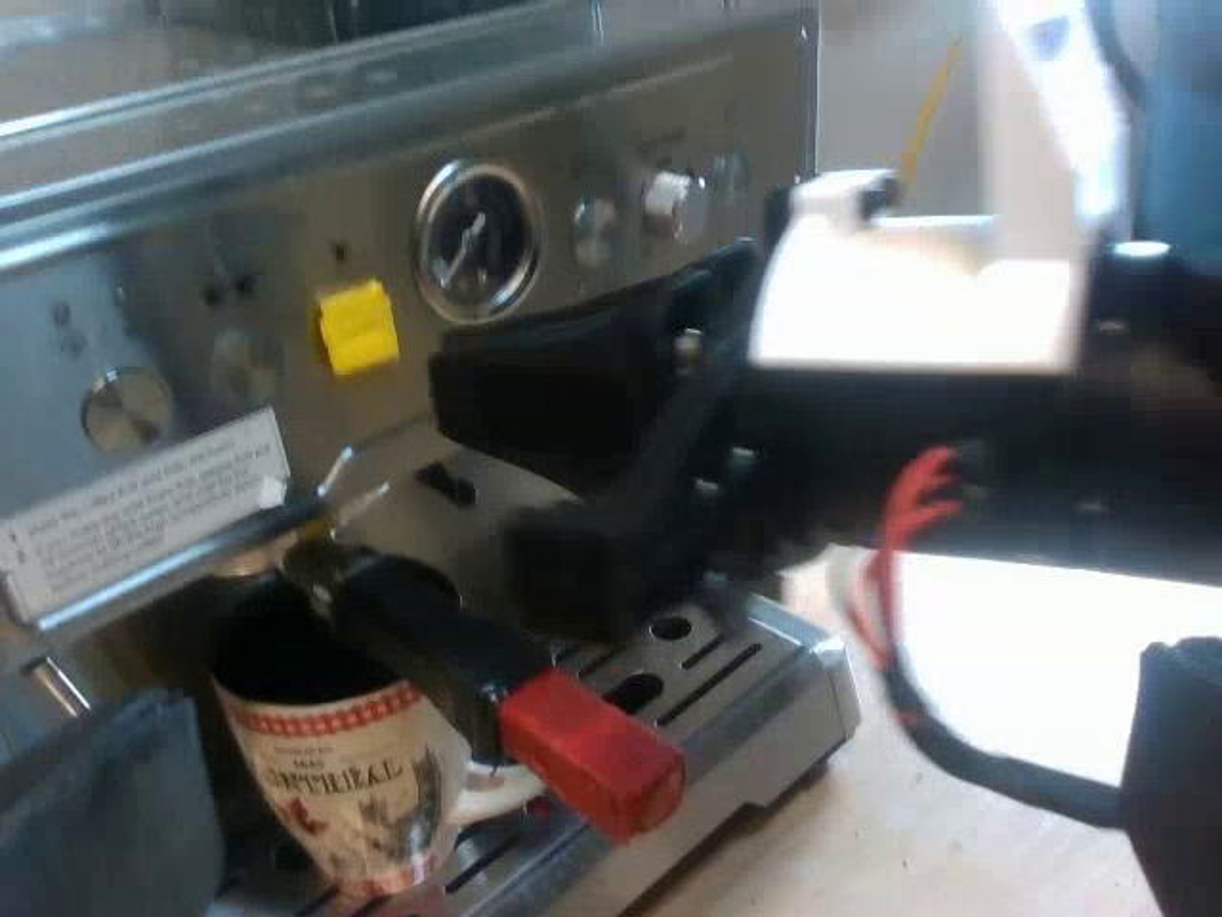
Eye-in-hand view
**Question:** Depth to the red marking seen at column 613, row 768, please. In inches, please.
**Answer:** roughly 10.4 in

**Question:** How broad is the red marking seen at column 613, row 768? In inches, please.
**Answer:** roughly 1.0 in

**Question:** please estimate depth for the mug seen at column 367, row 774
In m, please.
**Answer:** roughly 0.362 m

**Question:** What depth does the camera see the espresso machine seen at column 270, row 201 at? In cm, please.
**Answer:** roughly 26.9 cm

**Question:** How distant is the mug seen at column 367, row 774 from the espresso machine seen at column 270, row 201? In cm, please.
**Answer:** roughly 18.1 cm

